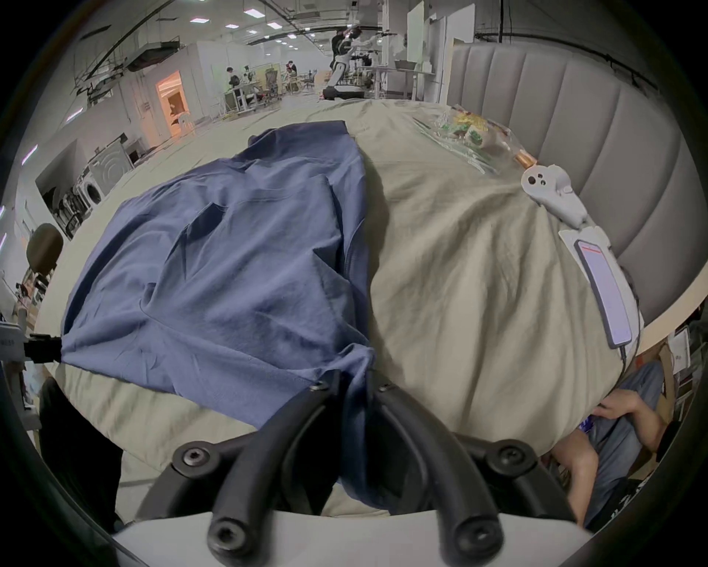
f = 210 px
* **direct distance point x=497, y=276–point x=450, y=301 (millimeters):** 59
* **estimated depth of point x=450, y=301 (millimeters):** 151
* **more distant: point x=431, y=344 or point x=355, y=262:** point x=355, y=262
* **point x=497, y=276 depth (millimeters):** 161
* **point x=473, y=157 camera depth (millimeters):** 297
* **point x=381, y=386 range from camera (millimeters):** 84
* **point x=399, y=302 distance from viewpoint (millimeters):** 152
